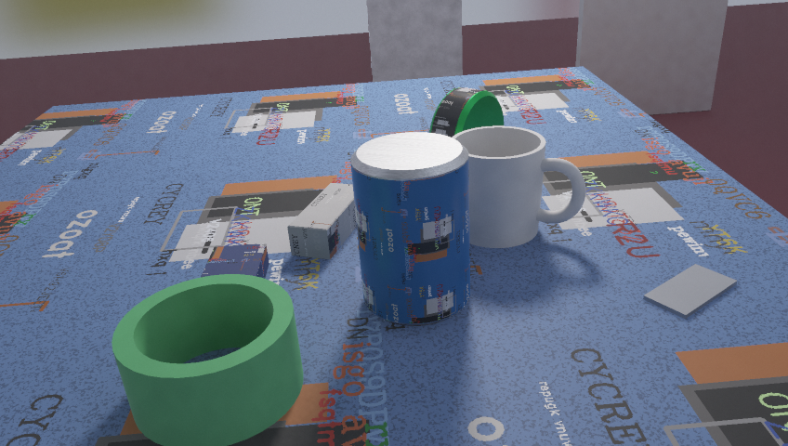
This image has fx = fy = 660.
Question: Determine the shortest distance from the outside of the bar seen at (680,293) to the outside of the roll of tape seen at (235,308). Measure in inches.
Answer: about 9.0 inches

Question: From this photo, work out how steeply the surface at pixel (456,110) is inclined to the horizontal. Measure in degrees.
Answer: about 41 degrees

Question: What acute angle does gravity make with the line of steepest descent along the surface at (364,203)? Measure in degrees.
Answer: about 0 degrees

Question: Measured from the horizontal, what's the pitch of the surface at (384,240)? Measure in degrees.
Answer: about 90 degrees

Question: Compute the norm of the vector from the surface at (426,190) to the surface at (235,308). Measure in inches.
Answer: about 5.5 inches

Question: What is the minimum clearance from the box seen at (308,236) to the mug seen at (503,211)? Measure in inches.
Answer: about 3.1 inches

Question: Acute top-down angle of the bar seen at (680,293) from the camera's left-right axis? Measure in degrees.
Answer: about 37 degrees

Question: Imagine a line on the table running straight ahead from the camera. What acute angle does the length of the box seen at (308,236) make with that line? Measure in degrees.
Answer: about 20 degrees

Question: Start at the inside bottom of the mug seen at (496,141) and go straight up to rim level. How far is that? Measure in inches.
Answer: about 2.9 inches

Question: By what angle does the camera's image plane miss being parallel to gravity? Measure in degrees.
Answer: about 27 degrees

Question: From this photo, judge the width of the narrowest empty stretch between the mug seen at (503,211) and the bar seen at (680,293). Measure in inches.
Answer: about 3.3 inches

